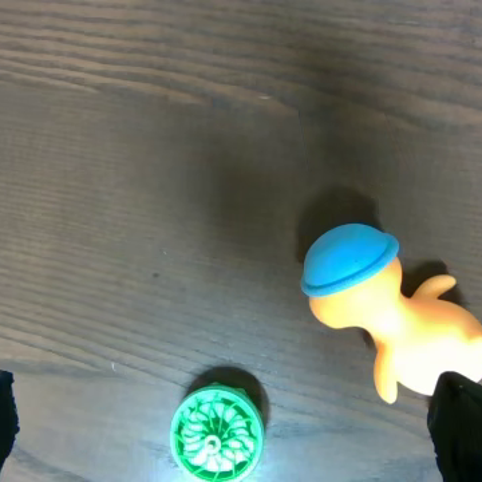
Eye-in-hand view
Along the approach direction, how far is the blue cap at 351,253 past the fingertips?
Close to 0.12 metres.
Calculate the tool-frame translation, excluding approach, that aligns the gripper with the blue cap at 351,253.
Shift 0.07 metres right and 0.03 metres down.
